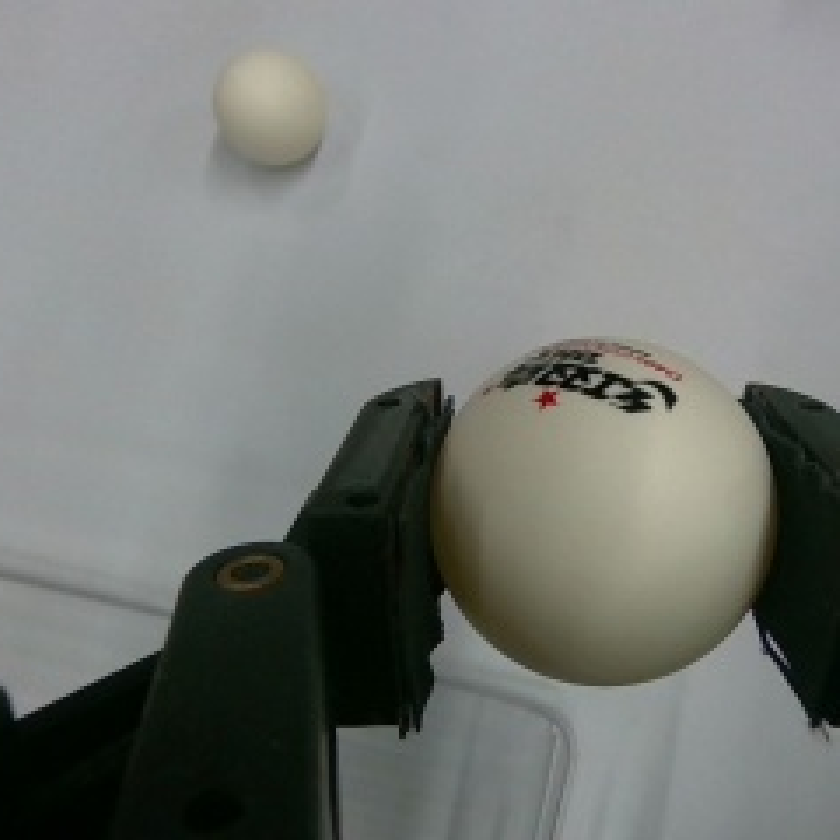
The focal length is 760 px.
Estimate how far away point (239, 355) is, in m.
0.281
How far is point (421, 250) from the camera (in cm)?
28.7
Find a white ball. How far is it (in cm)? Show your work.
Pixel: (267, 96)
Endpoints: (215, 108), (323, 108)
Size in the image = 323 − 215 = 108 px
Real size ≈ 3.7 cm
Distance from the camera = focal length × real size / size in the image = 760 × 3.7 / 108 = 26.0 cm
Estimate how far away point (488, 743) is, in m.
0.248
